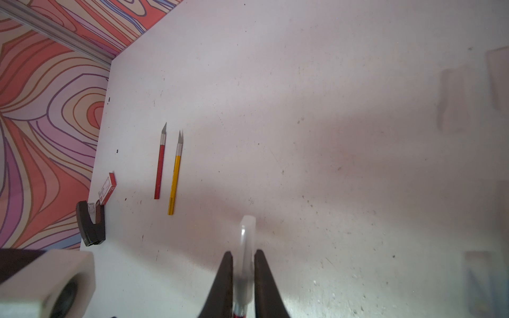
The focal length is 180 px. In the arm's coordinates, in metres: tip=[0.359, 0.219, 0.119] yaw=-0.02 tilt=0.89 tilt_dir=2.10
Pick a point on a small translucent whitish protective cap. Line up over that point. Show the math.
Small translucent whitish protective cap: at (242, 287)
Where the gripper would land: (246, 260)
Gap right in the picture ≈ 0.013 m (as if seen from straight overhead; perspective puts the point's pixel left of the landing spot)
Gap up in the picture ≈ -0.003 m
Picture right, in the arm's axes = (cos(yaw), sin(yaw)) = (cos(-0.02), sin(-0.02)) = (1.000, -0.020)
Picture up, in the arm's axes = (-sin(yaw), cos(yaw)) = (0.020, 1.000)
Move = gap right · picture right + gap up · picture up = 0.013 · (1.000, -0.020) + (-0.003) · (0.020, 1.000) = (0.013, -0.003) m
Goal = tip + move = (0.359, 0.219) + (0.013, -0.003) = (0.372, 0.216) m
Distance to move = √(0.013² + (-0.003)²) = 0.013 m
Lined up already (within 0.02 m)? 0.013 < 0.02, so yes
